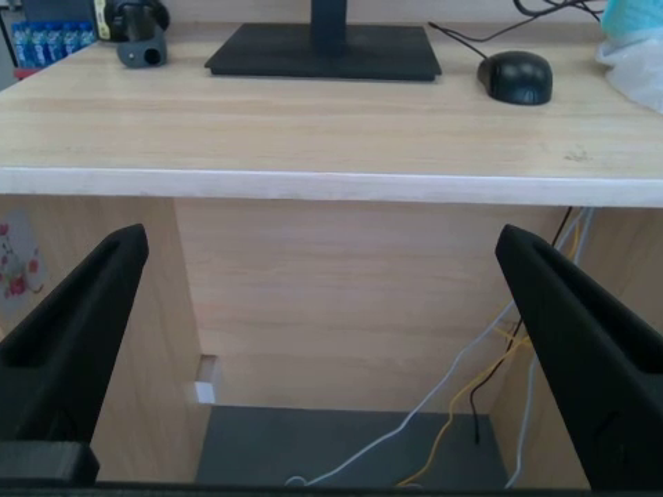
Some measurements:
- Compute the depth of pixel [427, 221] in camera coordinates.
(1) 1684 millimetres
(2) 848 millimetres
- 2
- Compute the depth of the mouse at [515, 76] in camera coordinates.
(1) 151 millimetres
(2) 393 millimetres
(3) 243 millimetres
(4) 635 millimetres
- 2
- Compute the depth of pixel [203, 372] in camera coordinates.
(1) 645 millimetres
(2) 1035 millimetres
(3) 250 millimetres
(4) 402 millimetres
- 2
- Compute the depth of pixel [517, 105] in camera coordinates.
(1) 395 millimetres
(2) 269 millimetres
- 1
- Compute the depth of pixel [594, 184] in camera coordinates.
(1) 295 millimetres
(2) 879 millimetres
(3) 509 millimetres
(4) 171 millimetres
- 1
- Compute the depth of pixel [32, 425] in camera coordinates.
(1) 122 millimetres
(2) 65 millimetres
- 2
